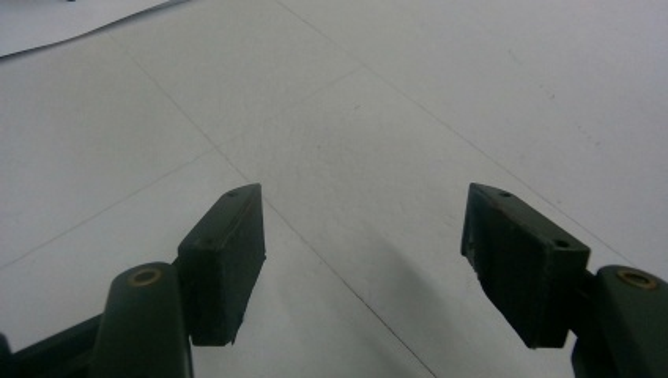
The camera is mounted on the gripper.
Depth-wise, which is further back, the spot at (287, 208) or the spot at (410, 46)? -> The spot at (410, 46) is further.
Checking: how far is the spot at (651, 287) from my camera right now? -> The spot at (651, 287) sits about 6.1 centimeters away.
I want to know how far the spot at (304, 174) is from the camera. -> Approximately 14.2 centimeters.
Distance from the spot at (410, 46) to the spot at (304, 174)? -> roughly 11.2 centimeters
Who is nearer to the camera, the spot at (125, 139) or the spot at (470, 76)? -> The spot at (125, 139) is in front.
